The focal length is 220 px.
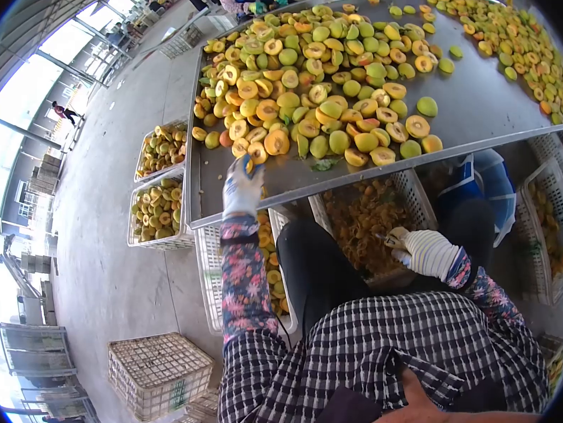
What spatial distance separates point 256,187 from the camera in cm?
45.8

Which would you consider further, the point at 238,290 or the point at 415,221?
the point at 415,221

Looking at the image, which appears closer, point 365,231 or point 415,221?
point 415,221

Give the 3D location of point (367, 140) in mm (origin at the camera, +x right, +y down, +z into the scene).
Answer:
(212, -175, 494)

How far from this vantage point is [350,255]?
0.811 metres

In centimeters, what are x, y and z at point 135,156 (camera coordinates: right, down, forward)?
(-161.6, -61.8, 199.1)

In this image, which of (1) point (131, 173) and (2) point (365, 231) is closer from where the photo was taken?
(2) point (365, 231)

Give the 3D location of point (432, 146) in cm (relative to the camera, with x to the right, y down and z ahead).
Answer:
(38.6, -16.7, 44.6)

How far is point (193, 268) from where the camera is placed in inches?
46.64

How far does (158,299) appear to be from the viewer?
49.94 inches

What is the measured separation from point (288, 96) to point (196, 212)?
18.23 inches

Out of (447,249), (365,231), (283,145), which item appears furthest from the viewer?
(365,231)

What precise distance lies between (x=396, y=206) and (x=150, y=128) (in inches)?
94.45

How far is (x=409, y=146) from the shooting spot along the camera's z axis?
47.1 centimetres

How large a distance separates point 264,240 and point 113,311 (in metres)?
1.855

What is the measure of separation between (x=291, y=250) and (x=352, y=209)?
504 mm

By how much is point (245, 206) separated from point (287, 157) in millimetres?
267

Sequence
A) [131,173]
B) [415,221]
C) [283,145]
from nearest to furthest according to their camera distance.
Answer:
[283,145] < [415,221] < [131,173]

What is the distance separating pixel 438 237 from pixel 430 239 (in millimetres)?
19

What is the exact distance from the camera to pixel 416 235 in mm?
355

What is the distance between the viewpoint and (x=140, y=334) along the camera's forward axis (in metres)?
1.270

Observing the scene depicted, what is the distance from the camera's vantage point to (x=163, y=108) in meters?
1.936

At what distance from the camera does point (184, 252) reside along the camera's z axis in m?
1.268
